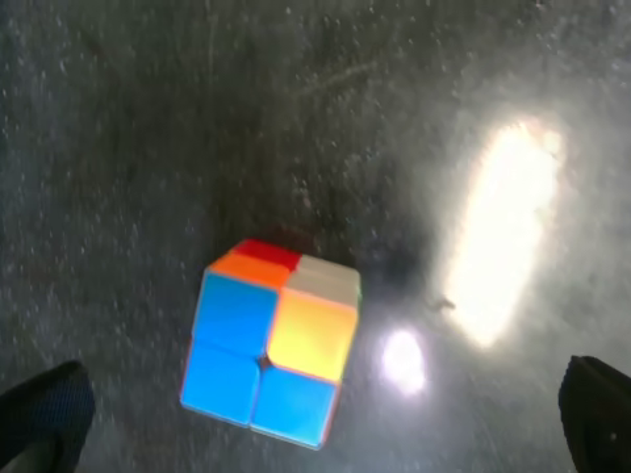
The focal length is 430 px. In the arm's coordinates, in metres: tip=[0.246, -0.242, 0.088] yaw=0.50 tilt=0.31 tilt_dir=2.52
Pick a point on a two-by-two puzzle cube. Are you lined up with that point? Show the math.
Two-by-two puzzle cube: at (278, 306)
Spot straight below the gripper: (316, 311)
Error right in the image ≈ -0.012 m
Error up in the image ≈ 0.001 m
Image right, in the arm's axes = (cos(yaw), sin(yaw)) = (cos(0.50), sin(0.50)) = (0.878, 0.479)
Image up, in the arm's axes = (-sin(yaw), cos(yaw)) = (-0.479, 0.878)
Move = error right · image right + error up · image up = -0.012 · (0.878, 0.479) + 0.001 · (-0.479, 0.878) = (-0.011, -0.005) m
New position = tip + move = (0.246, -0.242) + (-0.011, -0.005) = (0.235, -0.247) m
Length of the move = √((-0.011)² + (-0.005)²) = 0.012 m
Lined up (within 0.02 m)? 0.012 < 0.02, so yes
